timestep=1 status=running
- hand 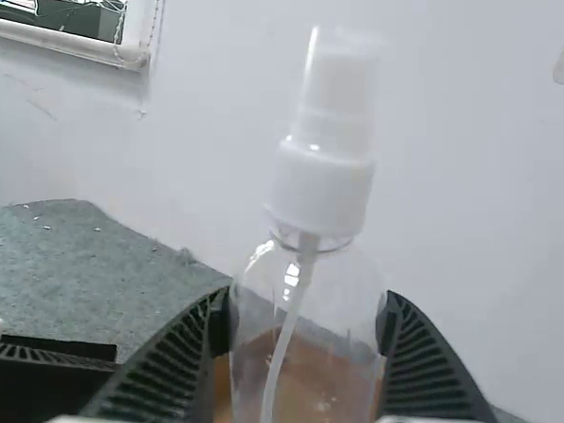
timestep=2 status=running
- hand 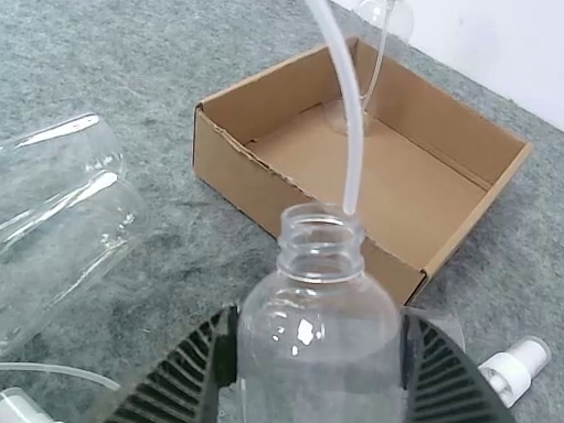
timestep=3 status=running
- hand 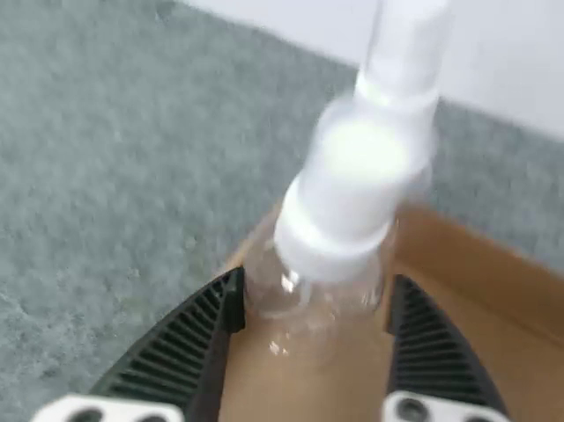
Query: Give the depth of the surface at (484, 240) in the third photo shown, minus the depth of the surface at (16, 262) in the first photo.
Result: -39.7 cm.
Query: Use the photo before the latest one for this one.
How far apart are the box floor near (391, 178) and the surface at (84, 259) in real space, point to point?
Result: 20.7 cm.
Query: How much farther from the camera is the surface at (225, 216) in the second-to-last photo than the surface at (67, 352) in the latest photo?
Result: 12.3 cm.
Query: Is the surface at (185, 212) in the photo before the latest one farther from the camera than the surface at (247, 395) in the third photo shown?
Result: Yes.
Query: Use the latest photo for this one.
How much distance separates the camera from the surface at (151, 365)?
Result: 8.4 cm.
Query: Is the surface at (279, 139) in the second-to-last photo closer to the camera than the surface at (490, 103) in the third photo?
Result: No.
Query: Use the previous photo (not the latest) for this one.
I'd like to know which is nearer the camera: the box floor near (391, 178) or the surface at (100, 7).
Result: The box floor near (391, 178).
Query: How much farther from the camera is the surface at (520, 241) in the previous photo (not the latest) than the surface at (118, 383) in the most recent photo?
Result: 26.0 cm.
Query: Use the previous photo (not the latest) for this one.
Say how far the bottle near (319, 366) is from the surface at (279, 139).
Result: 26.0 cm.
